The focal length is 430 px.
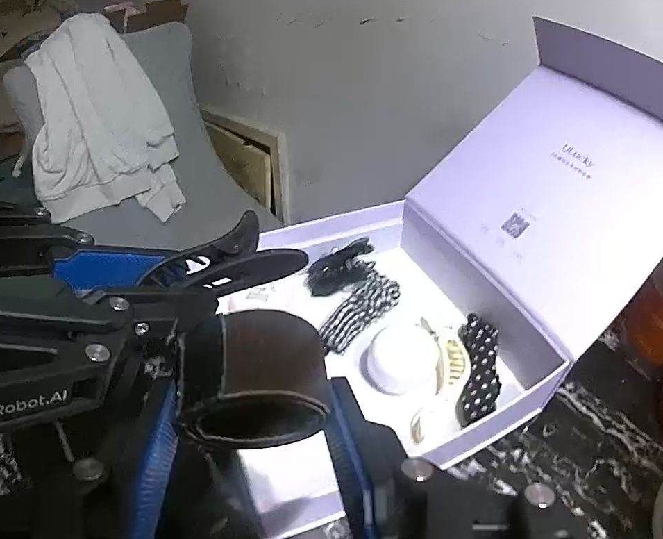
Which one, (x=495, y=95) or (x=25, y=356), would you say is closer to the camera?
(x=25, y=356)

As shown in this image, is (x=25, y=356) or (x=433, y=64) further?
(x=433, y=64)

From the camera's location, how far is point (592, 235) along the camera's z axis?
287 millimetres

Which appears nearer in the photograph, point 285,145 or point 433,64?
point 433,64

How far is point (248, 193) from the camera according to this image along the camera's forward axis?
1.077 metres

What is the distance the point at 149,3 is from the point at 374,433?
1444 millimetres

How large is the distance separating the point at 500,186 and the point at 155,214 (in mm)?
747

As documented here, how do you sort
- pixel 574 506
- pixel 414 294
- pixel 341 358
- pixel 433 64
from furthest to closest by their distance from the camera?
pixel 433 64
pixel 414 294
pixel 341 358
pixel 574 506

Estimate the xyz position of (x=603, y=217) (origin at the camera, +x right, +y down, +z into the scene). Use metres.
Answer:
(0.217, -0.040, 0.286)

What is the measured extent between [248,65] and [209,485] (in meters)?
0.896

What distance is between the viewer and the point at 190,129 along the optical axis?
915 millimetres

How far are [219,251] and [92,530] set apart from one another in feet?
0.417

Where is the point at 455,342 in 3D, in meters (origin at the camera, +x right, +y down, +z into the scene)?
(0.098, 0.055, 0.320)

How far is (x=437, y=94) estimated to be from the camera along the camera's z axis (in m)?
0.588

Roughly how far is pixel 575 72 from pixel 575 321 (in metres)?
0.256

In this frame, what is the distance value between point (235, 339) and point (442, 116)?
590 millimetres

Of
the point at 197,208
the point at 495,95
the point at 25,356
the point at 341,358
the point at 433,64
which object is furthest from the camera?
the point at 197,208

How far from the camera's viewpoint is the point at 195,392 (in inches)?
3.88

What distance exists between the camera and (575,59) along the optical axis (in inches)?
13.33

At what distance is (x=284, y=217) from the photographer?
1048mm

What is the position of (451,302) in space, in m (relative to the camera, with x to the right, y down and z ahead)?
(0.112, 0.030, 0.384)

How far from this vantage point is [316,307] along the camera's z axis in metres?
0.375

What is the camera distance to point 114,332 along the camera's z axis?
11.7 cm
